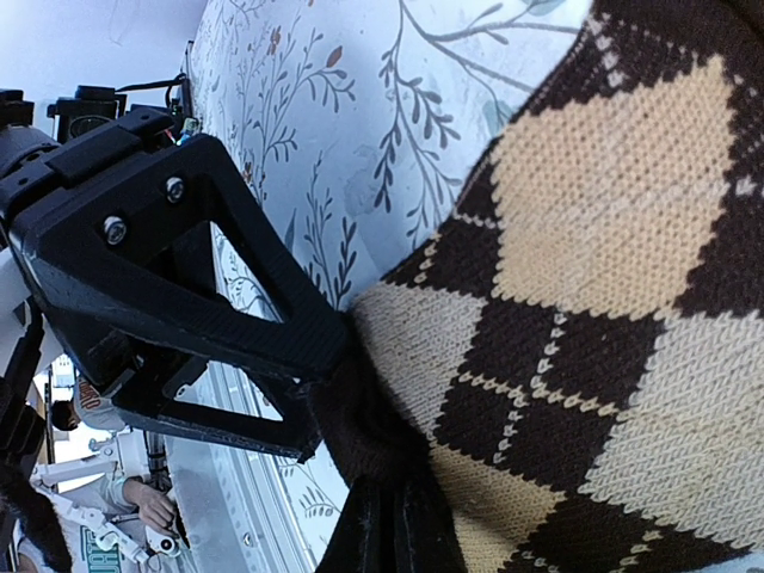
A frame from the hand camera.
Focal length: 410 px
how much do i slide the jaws over and up or down so they're lined up on the fabric at (566,340)
Tell me briefly.

0.028 m right and 0.053 m up to line up with the fabric at (566,340).

